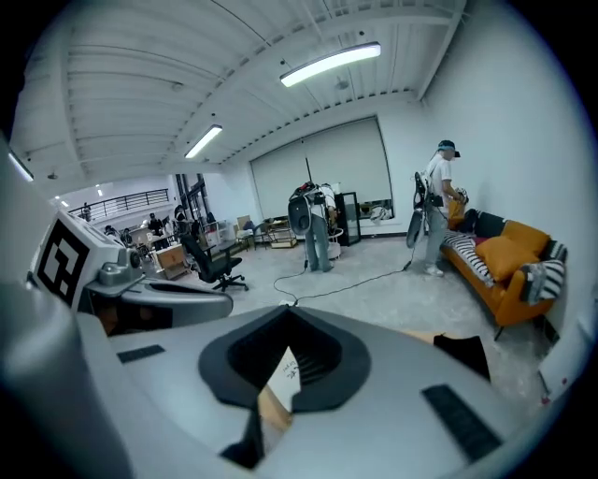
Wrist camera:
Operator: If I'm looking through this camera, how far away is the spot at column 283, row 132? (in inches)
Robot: About 113.2 in from the camera.
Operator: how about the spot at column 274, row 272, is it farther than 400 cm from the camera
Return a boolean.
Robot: false
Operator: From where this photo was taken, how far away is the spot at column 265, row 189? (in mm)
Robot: Around 3790 mm.
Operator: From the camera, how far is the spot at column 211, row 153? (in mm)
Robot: It's roughly 3126 mm from the lens.
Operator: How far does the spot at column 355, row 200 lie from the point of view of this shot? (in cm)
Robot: Roughly 257.4 cm from the viewpoint.
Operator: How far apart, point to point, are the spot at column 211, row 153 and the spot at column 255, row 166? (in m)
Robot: Just about 1.267 m.
